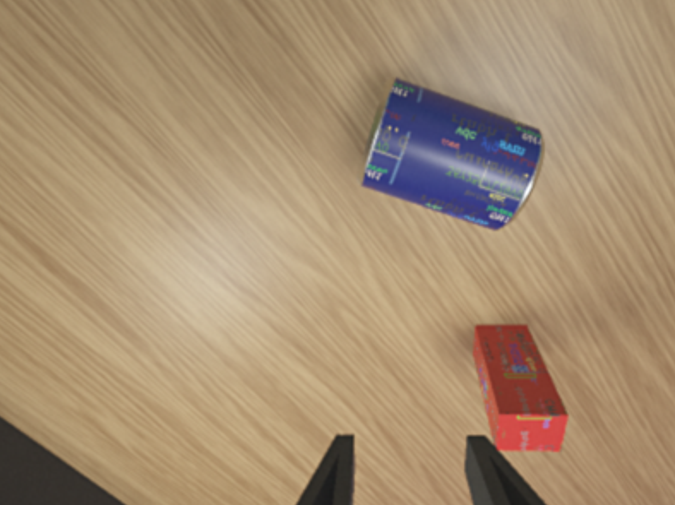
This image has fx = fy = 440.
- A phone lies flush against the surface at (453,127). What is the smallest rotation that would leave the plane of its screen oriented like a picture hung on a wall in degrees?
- approx. 51 degrees
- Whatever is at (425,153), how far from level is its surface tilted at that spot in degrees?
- approx. 7 degrees
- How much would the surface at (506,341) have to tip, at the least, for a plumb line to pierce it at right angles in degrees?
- approx. 90 degrees
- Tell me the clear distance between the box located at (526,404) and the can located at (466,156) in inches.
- approx. 4.3 inches
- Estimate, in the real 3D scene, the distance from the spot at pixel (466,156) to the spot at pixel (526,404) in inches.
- approx. 7.0 inches
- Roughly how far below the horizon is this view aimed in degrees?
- approx. 65 degrees
